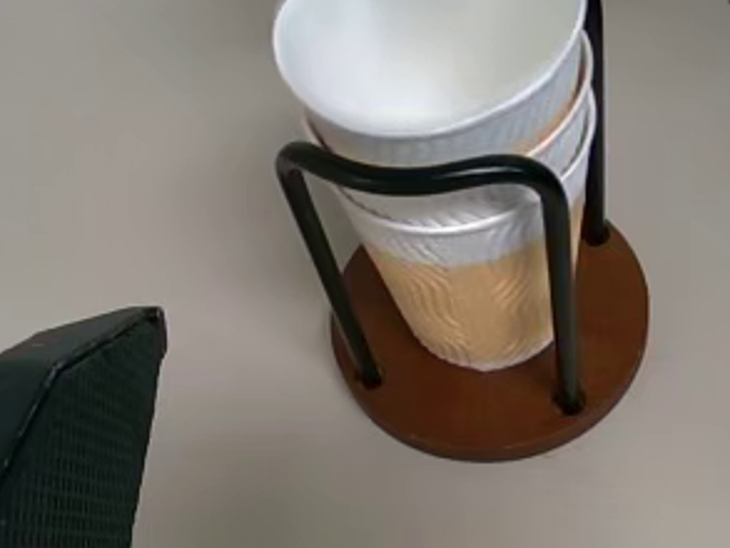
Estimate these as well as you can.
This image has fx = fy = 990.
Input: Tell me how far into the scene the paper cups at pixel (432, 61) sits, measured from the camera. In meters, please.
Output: 0.253
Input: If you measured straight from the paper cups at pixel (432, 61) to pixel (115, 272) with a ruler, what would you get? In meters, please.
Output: 0.164
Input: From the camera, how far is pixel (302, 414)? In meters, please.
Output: 0.312
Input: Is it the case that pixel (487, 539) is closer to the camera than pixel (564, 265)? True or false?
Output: false
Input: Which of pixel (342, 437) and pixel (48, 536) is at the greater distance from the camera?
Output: pixel (342, 437)
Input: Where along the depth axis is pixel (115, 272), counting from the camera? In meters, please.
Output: 0.363
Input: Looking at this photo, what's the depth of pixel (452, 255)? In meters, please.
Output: 0.239
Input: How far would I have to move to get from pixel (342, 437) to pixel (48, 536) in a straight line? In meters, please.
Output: 0.236
